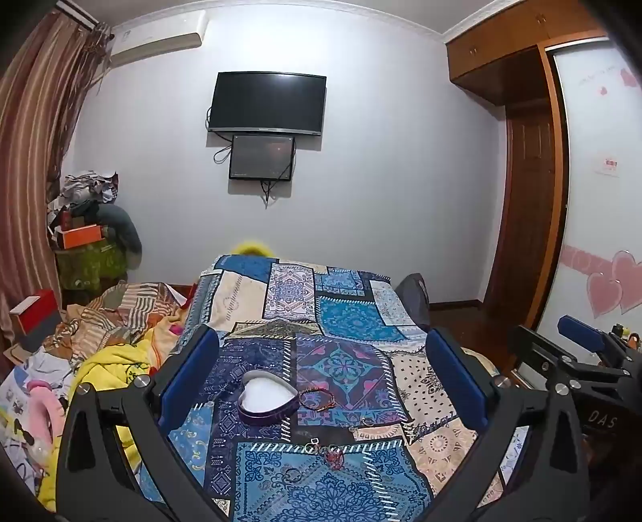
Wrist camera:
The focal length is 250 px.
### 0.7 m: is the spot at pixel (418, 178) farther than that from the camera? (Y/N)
Y

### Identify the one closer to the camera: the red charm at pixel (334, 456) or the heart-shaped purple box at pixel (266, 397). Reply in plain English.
The red charm is closest.

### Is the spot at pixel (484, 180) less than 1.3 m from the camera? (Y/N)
N

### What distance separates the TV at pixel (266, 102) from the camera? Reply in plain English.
1.29 m or so.

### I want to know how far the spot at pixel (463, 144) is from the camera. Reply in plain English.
That's 1.64 m.

